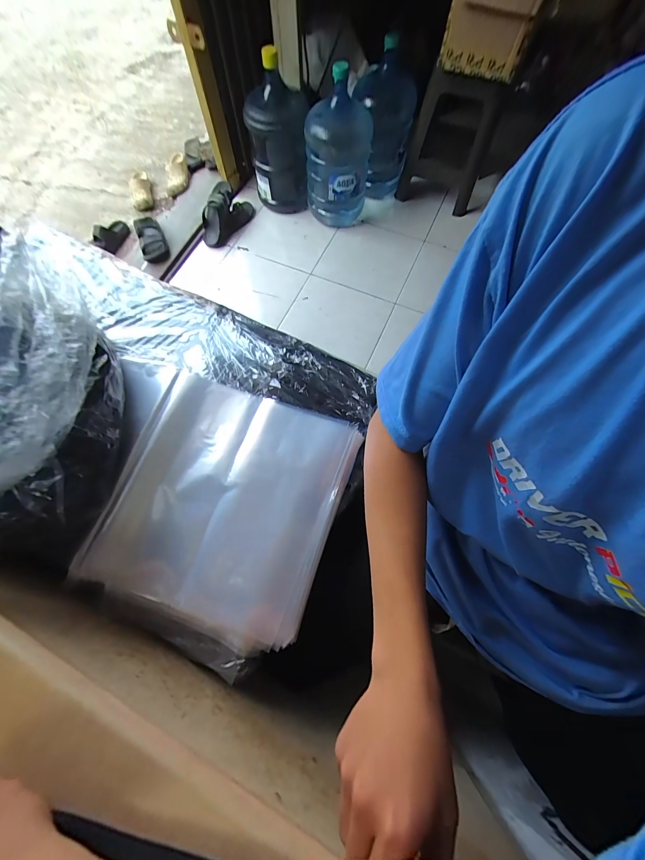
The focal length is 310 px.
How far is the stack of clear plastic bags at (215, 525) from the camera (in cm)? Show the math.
Endpoints: (245, 393), (174, 620)
True size ≈ 33.5 cm
Size in the image = √((245 − 174)² + (620 − 393)²) = 238 px
Depth = focal length × true size ÷ size in the image = 310 × 33.5 ÷ 238 = 43.6 cm
